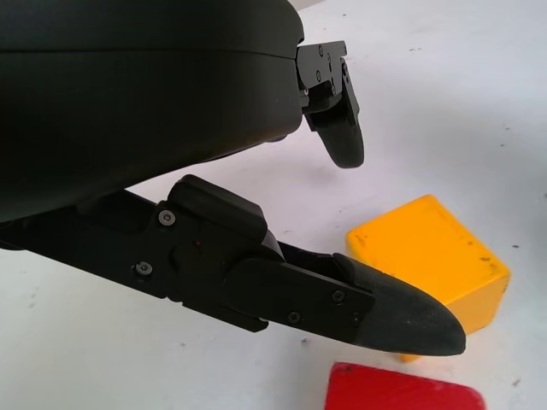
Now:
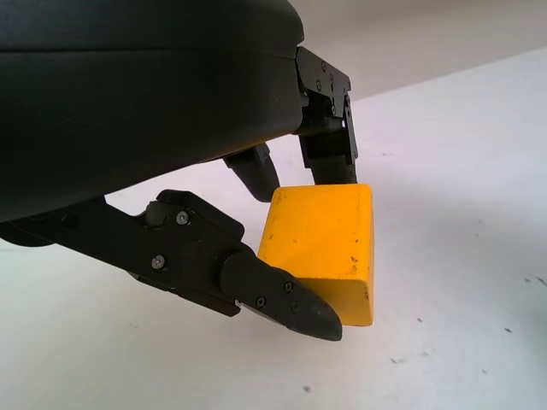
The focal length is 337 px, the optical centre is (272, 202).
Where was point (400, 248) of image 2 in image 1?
[437, 174]
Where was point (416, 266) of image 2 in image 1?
[451, 196]
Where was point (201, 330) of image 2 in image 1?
hidden
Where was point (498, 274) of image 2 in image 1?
[543, 209]
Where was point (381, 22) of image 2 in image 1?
out of view
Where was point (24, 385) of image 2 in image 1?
[86, 286]
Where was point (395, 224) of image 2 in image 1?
[435, 146]
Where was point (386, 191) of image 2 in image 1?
[432, 106]
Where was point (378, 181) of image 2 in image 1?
[424, 93]
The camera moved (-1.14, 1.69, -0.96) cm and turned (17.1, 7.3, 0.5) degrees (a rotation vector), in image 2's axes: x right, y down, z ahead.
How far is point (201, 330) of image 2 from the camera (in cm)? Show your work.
Match in image 1: hidden, so can't triangulate
Depth by eye ≈ 22.7 cm
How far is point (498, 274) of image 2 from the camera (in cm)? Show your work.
Match in image 1: (543, 209)
Lens distortion: small
Without the rotation = (543, 209) rotated by (-17.1, -7.3, -0.5) degrees = (490, 306)
Disparity in y = 306 - 274 = 32 px
Pixels from centre = 306 - 202 = 104 px
Depth = (focal length * move down - pixels from centre * move ahead) / disparity = (337 * 1.69 - 104 * (-0.96)) / 32 = (569.53 - (-99.84)) / 32 = 669.37 / 32 = 20.9 cm
